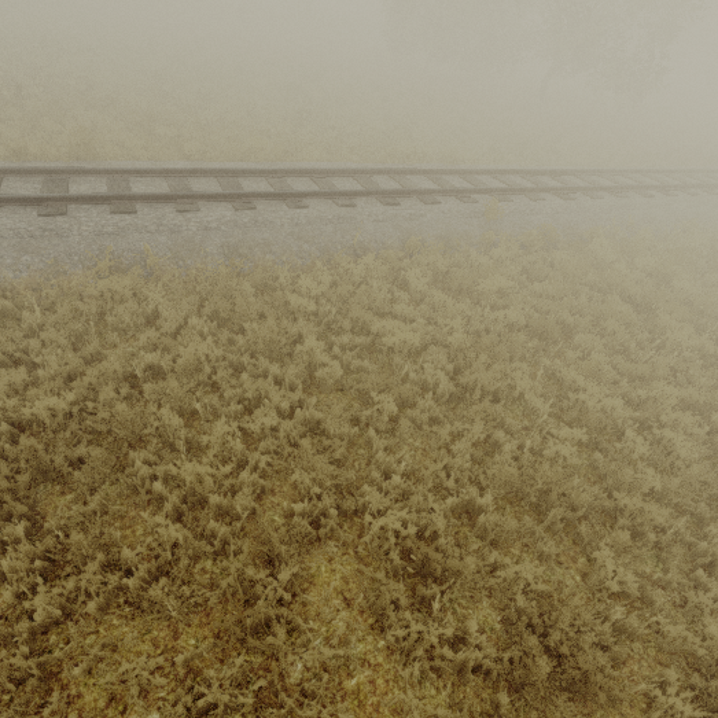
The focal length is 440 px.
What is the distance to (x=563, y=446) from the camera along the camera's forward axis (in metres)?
5.85

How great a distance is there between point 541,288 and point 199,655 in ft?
29.3

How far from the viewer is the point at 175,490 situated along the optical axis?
501 centimetres

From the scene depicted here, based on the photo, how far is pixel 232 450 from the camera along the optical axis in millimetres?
5279

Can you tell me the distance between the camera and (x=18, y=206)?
841 cm

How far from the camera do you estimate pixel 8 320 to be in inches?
267

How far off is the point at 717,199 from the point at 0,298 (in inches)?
841

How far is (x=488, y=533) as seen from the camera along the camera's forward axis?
5.06 meters

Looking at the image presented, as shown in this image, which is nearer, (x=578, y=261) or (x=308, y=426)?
(x=308, y=426)

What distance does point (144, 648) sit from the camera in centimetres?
374

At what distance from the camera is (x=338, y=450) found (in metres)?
5.12

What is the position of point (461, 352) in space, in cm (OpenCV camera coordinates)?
(169, -8, 739)

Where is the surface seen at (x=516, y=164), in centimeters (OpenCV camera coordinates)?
(614, -755, 1806)

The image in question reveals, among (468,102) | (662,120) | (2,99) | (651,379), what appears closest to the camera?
(651,379)

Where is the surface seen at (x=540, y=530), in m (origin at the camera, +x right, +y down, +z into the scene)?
(2.14, 2.05, 5.16)

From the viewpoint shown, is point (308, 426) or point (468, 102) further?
point (468, 102)

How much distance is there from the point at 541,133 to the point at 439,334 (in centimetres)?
1891

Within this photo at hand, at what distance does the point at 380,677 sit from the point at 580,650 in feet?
6.45

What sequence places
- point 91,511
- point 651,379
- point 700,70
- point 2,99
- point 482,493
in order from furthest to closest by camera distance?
point 700,70
point 2,99
point 651,379
point 482,493
point 91,511

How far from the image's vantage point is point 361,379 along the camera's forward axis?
6721mm

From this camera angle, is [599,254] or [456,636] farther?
[599,254]

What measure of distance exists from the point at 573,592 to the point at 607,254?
9.47 metres
